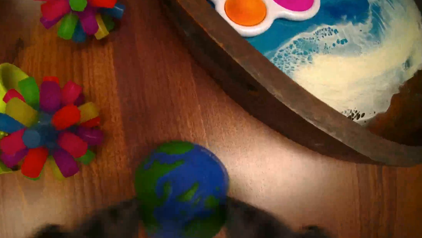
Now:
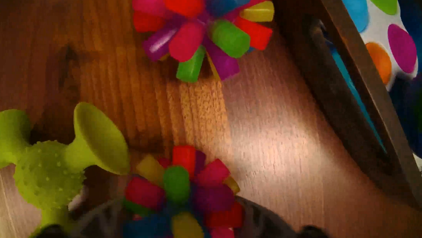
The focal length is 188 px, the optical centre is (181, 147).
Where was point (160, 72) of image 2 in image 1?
[70, 46]
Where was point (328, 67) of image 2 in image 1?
[176, 14]
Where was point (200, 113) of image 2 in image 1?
[95, 71]
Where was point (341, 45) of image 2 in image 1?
out of view
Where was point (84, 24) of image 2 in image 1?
[32, 22]
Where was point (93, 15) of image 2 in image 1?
[38, 15]
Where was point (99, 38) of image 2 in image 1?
[38, 29]
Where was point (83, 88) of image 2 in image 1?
[23, 63]
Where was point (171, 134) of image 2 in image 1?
hidden
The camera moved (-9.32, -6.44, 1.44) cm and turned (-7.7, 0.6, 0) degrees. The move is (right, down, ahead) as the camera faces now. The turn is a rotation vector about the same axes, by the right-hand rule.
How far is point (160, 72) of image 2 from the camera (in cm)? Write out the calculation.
Same point in image 1: (70, 46)
Lens distortion: too large to triangulate
Depth ~ 13.5 cm
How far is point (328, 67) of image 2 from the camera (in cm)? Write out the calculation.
Same point in image 1: (176, 14)
Lens distortion: too large to triangulate
Depth ~ 9.8 cm
